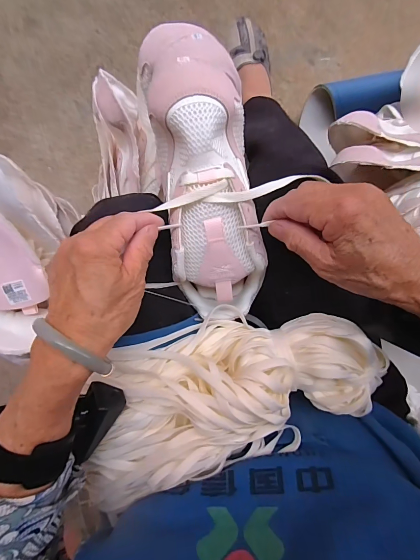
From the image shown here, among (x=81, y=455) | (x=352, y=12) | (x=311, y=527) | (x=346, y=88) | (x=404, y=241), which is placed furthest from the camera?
(x=352, y=12)

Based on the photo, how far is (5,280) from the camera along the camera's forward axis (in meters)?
0.332

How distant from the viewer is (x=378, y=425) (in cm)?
31.8

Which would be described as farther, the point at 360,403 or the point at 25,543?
the point at 360,403

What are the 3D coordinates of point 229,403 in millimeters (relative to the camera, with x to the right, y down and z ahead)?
(16, 103, 256)

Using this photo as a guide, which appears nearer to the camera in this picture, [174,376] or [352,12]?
[174,376]

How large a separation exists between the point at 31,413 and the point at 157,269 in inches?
6.03

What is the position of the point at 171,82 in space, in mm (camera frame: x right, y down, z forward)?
(-30, -154, 241)

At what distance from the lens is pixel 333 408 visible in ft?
0.933

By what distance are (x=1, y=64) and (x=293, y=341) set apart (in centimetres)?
87.9

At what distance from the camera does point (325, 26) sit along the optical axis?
26.88 inches

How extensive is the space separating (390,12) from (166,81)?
750mm

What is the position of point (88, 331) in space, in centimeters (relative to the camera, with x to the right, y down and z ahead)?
(-8.2, 3.5, 20.9)

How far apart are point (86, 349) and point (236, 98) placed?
23.5cm

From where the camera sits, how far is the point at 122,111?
35.2cm

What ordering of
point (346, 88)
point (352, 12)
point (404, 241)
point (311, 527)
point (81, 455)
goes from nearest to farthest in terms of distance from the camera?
1. point (404, 241)
2. point (311, 527)
3. point (81, 455)
4. point (346, 88)
5. point (352, 12)

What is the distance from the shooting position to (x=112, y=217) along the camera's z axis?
23.6 centimetres

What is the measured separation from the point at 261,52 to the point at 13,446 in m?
0.704

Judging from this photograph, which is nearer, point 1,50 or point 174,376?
point 174,376

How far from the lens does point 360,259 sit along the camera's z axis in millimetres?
206

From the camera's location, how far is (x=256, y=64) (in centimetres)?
59.6

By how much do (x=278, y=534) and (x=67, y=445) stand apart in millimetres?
175

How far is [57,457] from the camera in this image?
0.770 ft
